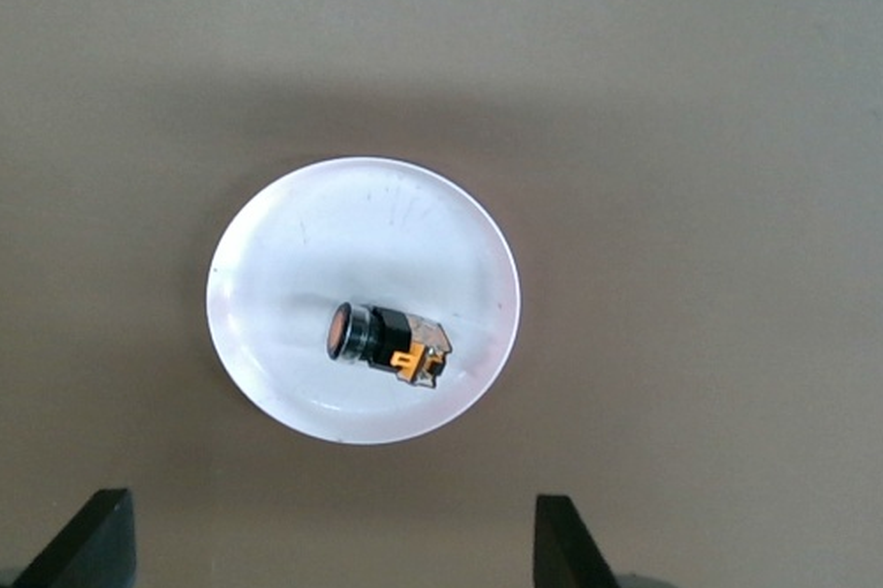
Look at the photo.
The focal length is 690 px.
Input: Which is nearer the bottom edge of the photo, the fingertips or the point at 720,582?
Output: The point at 720,582
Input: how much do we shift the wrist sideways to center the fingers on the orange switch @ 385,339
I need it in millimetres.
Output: Right: 13 millimetres
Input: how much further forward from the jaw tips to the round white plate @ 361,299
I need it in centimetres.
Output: 26.1 centimetres
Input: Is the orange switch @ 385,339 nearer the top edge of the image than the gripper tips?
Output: Yes
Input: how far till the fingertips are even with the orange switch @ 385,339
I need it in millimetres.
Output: 228 millimetres
